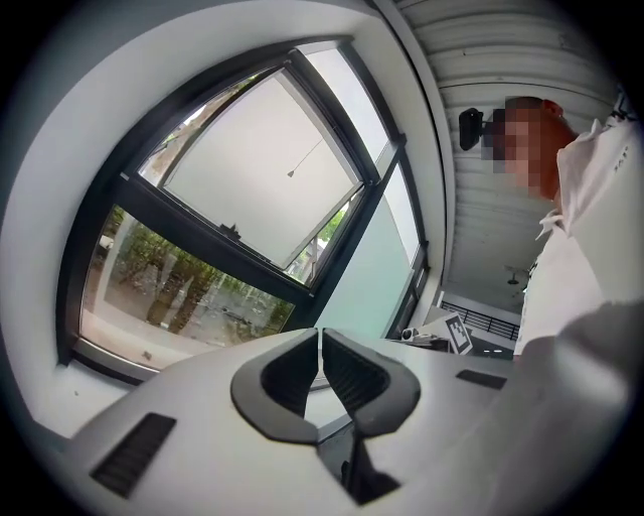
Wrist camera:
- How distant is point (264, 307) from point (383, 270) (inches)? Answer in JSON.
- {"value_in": 44.8}
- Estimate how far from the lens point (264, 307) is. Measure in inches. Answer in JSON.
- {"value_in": 31.4}
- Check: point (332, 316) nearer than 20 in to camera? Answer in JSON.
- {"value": false}
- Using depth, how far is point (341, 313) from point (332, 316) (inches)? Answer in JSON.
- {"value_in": 3.8}
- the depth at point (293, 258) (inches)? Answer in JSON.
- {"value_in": 36.8}
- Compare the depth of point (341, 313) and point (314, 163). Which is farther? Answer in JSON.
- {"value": "point (341, 313)"}
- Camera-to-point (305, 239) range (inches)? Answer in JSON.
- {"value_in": 37.5}
